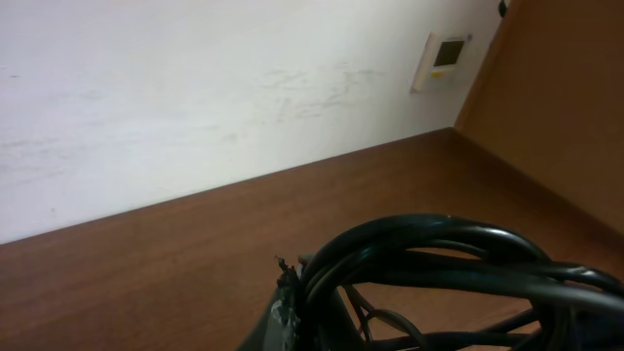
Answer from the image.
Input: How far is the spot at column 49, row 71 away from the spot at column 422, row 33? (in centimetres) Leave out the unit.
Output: 60.2
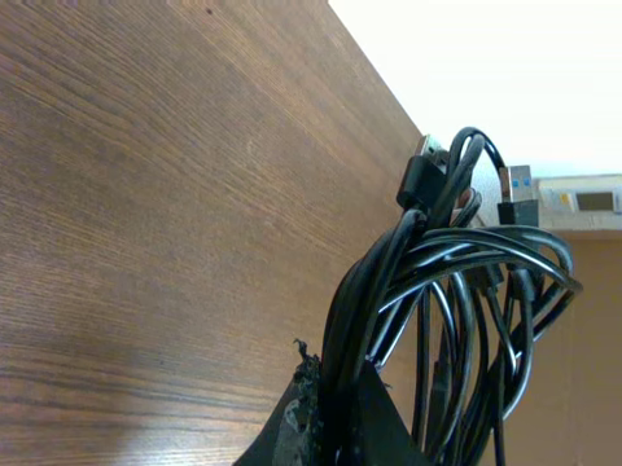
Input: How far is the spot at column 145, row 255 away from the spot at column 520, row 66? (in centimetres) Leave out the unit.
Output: 43.7
